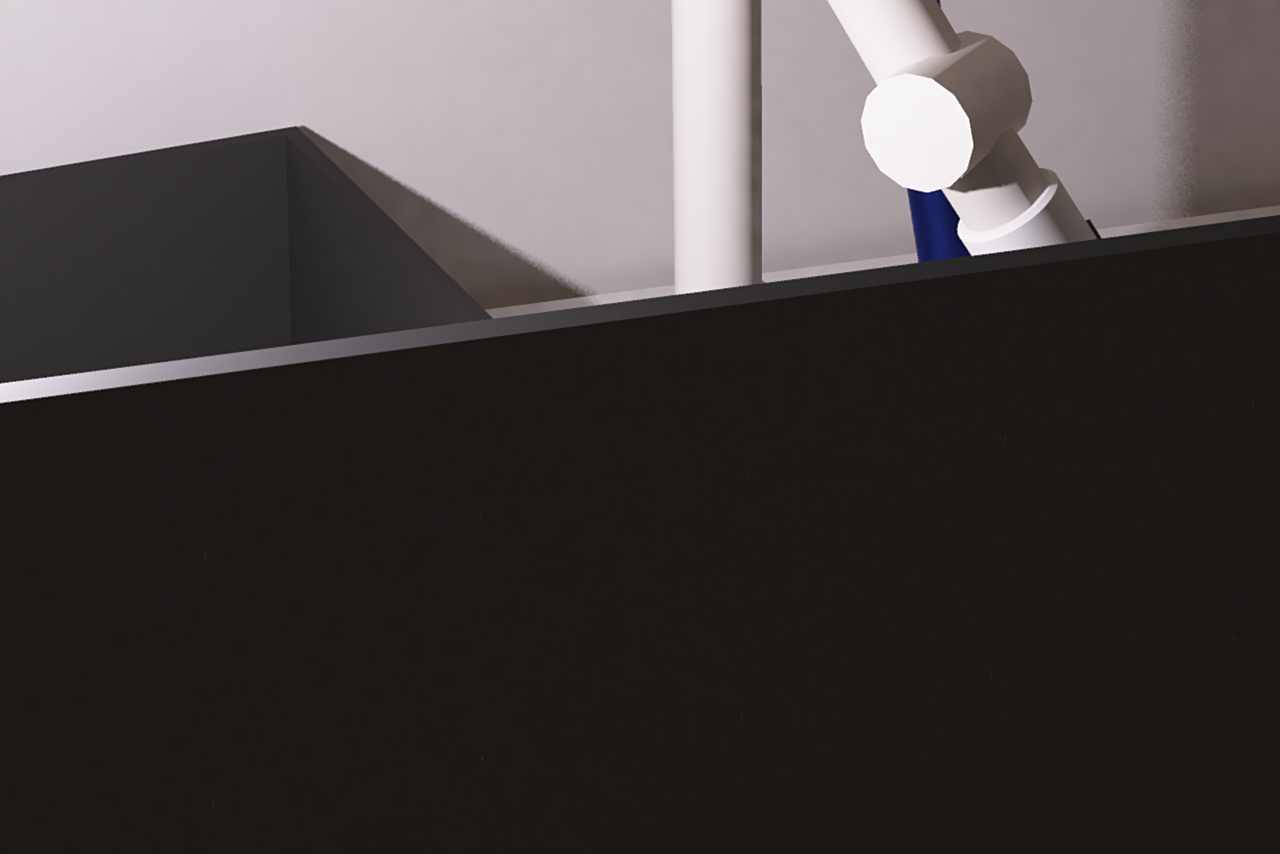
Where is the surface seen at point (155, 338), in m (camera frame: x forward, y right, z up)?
(3.283, -0.352, 0.064)

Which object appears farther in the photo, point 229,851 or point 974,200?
point 974,200

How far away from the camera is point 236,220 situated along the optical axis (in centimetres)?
327.2

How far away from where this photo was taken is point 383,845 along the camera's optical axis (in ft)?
7.677

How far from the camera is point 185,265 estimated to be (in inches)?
128.69

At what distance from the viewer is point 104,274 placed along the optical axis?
3.243 metres

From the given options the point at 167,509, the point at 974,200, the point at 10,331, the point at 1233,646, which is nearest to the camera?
the point at 167,509

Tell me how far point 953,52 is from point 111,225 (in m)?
0.807

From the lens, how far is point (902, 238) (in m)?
3.516

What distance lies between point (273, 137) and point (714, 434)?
102.8cm

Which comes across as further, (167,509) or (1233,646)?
(1233,646)

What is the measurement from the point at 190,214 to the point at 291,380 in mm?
1068

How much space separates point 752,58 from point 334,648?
68.4 cm

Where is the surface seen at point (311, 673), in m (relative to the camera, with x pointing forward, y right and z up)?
(2.280, -0.166, -0.124)

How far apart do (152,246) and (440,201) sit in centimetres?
23.8

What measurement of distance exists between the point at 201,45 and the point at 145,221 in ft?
0.438

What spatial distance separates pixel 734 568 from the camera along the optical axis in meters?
2.336

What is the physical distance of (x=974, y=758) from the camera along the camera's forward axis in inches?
96.06

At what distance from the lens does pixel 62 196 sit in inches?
126.07

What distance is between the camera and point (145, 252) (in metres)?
3.250

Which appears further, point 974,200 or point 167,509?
point 974,200

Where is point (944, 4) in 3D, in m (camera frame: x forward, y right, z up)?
(3.437, 0.231, 0.321)

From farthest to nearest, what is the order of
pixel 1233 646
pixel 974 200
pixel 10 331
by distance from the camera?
pixel 10 331 → pixel 974 200 → pixel 1233 646
